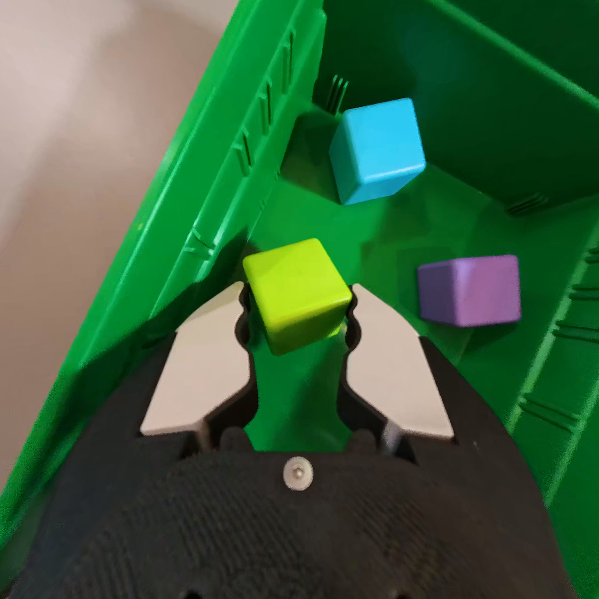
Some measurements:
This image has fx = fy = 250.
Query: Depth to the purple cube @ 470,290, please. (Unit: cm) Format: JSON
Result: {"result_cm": 14.8}
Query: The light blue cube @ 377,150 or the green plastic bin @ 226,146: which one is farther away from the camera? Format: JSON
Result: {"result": "light blue cube"}
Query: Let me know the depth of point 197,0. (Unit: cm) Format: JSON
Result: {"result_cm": 17.0}
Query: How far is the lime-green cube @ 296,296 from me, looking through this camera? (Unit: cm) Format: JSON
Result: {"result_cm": 11.1}
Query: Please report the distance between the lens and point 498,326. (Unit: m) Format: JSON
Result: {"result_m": 0.176}
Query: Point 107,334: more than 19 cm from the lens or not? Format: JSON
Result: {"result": false}
